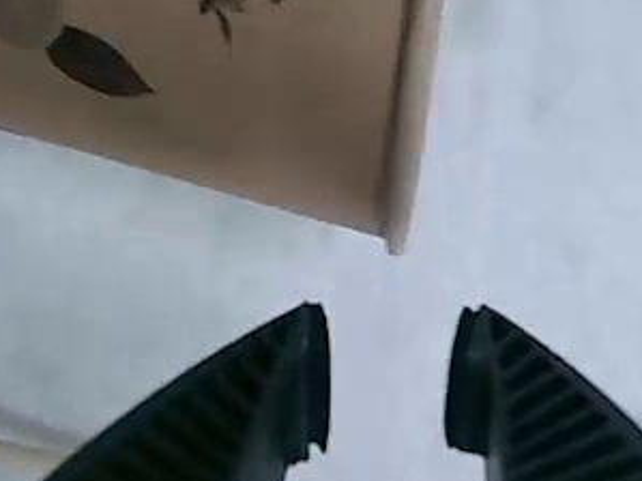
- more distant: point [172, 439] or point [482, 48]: point [482, 48]
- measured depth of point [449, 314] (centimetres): 22.1
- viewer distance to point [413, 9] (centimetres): 11.7
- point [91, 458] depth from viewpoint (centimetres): 10.5
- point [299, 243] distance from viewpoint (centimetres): 21.8
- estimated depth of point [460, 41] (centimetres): 19.6
